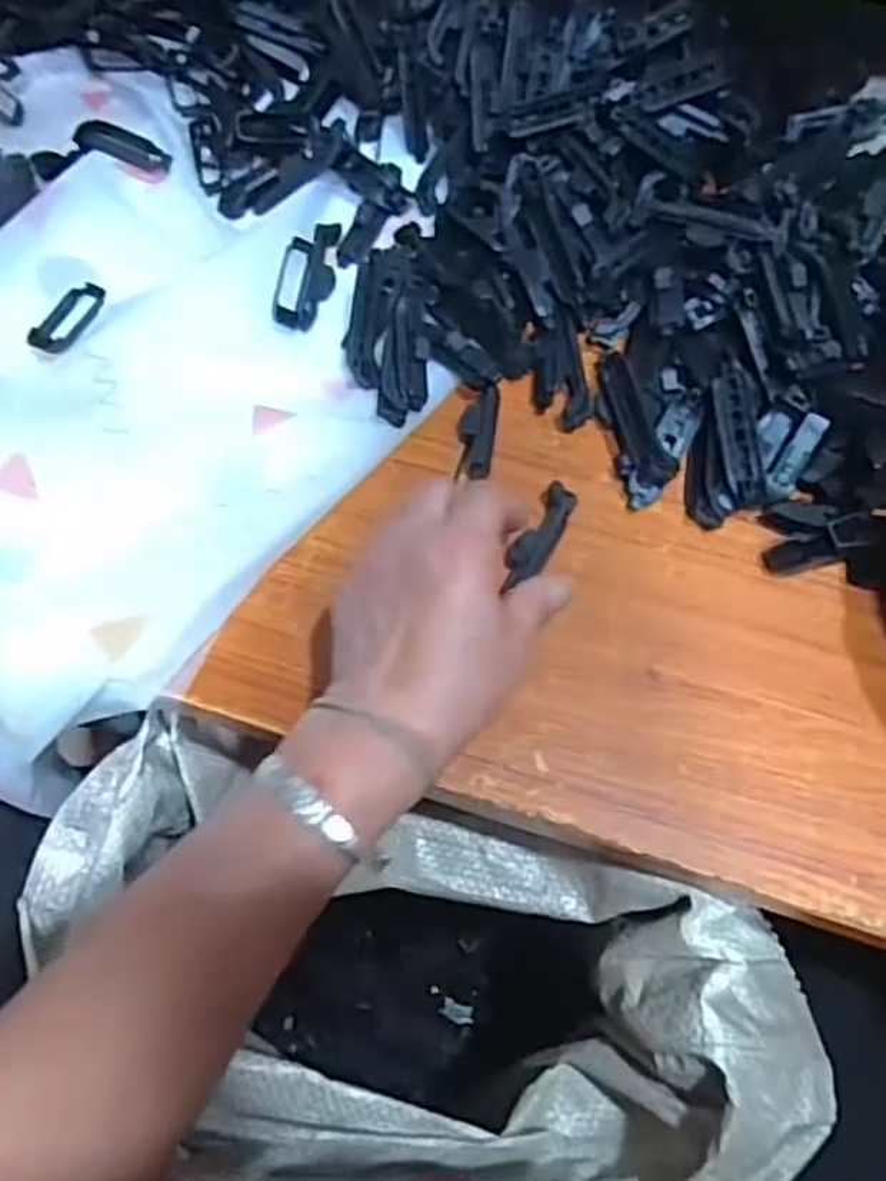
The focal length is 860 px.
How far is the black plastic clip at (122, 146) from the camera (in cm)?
53.0
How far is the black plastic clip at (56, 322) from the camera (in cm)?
47.9
